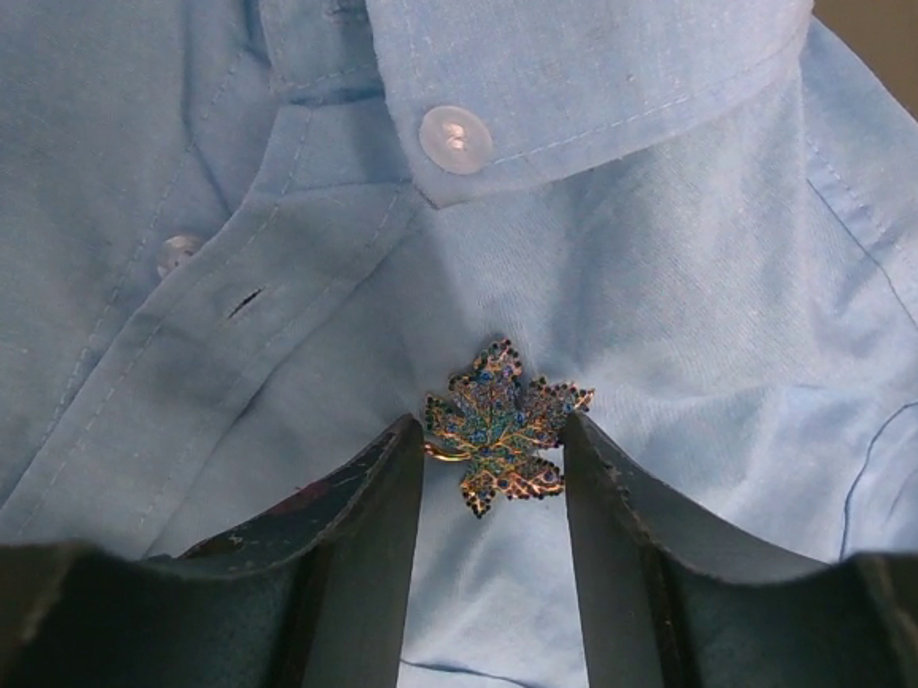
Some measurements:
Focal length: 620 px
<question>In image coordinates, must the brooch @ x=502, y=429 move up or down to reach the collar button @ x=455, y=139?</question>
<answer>up</answer>
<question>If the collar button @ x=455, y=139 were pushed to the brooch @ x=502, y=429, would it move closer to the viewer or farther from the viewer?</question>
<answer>farther</answer>
